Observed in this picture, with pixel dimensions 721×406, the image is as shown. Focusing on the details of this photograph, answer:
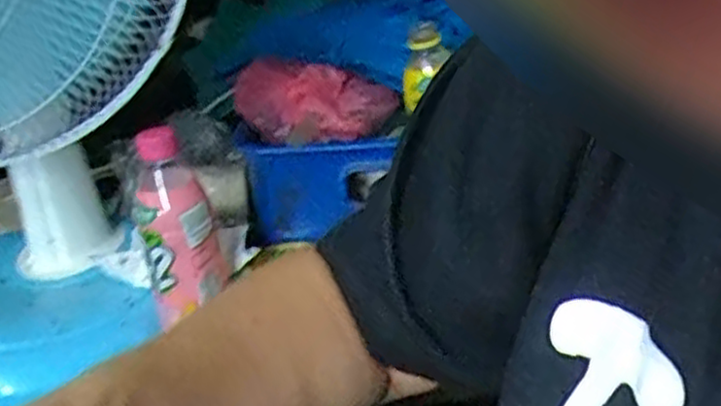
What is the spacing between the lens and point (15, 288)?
2.236 ft

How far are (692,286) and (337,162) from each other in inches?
20.68

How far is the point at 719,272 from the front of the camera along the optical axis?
0.594 ft

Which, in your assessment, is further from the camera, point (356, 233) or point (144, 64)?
point (144, 64)

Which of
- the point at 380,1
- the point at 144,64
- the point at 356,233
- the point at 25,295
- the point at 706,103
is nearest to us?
the point at 706,103

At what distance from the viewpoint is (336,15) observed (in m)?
0.943

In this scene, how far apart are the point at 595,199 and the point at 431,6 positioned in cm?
62.3

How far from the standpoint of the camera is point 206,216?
59.5cm

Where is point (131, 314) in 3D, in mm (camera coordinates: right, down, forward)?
(-198, 96, 651)

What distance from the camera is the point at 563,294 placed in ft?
0.752

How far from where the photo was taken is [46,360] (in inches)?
23.50

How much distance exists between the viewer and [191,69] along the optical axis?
928 millimetres

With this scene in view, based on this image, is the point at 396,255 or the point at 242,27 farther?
the point at 242,27

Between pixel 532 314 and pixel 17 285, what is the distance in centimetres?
58.1

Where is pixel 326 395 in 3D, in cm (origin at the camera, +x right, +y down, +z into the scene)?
(-1.5, 8.7, 34.0)

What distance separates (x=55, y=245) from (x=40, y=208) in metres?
0.038

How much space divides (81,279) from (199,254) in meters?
0.173

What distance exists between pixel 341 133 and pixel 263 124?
84 millimetres

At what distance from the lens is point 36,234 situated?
711mm

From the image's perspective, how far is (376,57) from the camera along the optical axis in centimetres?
79.9

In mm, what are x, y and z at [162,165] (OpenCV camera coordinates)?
(-151, -29, 575)

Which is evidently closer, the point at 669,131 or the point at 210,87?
the point at 669,131

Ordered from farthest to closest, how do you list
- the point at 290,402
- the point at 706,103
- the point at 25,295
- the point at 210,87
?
the point at 210,87, the point at 25,295, the point at 290,402, the point at 706,103
